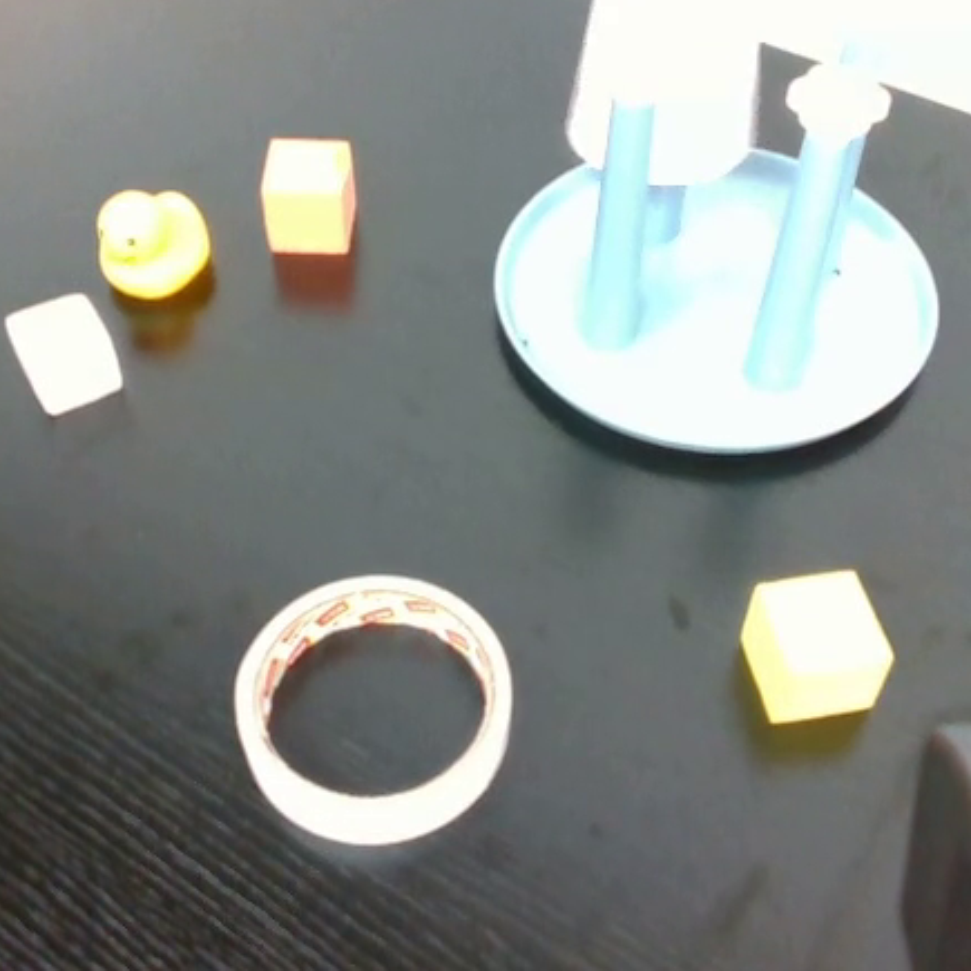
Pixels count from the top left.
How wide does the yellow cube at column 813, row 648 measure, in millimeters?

49 mm

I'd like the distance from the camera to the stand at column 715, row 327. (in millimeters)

573 mm

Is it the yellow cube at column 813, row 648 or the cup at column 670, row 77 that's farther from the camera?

The cup

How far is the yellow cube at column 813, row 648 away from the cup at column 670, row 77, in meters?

0.223 m

